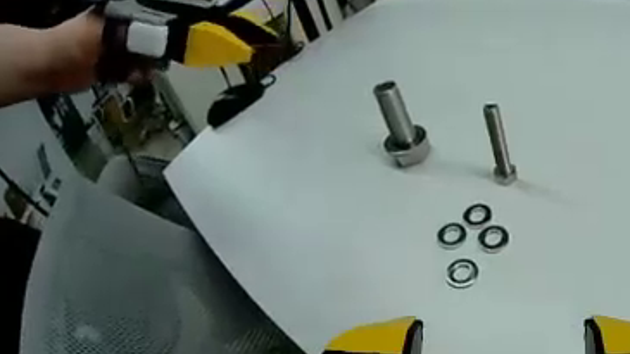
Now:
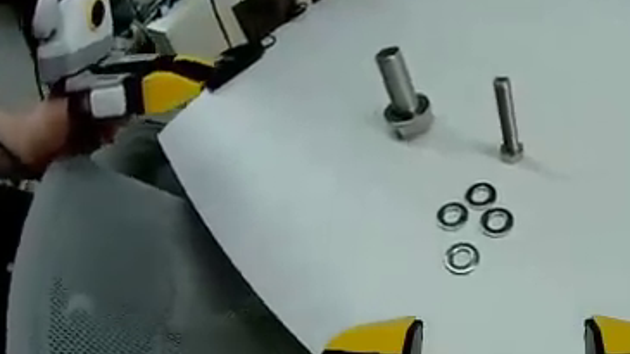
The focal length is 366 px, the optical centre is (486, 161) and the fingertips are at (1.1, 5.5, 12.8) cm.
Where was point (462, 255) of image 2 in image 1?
[462, 270]
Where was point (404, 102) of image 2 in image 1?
[402, 133]
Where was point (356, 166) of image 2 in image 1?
[358, 194]
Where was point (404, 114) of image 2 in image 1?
[403, 145]
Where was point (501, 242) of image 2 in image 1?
[498, 257]
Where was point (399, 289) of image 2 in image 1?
[402, 302]
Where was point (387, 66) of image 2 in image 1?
[385, 100]
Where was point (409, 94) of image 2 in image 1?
[407, 125]
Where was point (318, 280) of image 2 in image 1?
[326, 299]
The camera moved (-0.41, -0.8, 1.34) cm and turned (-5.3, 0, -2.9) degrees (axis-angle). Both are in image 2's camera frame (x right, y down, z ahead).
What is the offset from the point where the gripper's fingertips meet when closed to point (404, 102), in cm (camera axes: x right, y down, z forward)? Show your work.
Match in image 1: (402, 133)
Lens distortion: small
With the camera's turn undone = (402, 133) rotated by (5.3, 0, 2.9) degrees = (403, 94)
Disparity in y = 94 - 102 = -8 px, too small to triangulate
Depth ≈ 25.8 cm
Right of the camera = (x - centre x) · depth / focal length = (404 - 486) · 25.8 / 366 = -5.8 cm
Down from the camera = (y - centre y) · depth / focal length = (102 - 161) · 25.8 / 366 = -4.2 cm
Offset = (right, down, depth) - fingertips = (-5.8, -4.2, 25.8) - (1.1, 5.5, 12.8) = (-6.9, -9.7, 13.0) cm
Between the fingers? no
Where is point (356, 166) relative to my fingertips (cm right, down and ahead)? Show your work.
Match in image 1: (358, 194)
Lens distortion: too large to triangulate
Depth ≈ 26.2 cm
Right of the camera ≈ -9.8 cm
Down from the camera ≈ 0.4 cm
Offset = (right, down, depth) - fingertips = (-9.8, 0.4, 26.2) - (1.1, 5.5, 12.8) = (-10.9, -5.1, 13.4) cm
Between the fingers? no
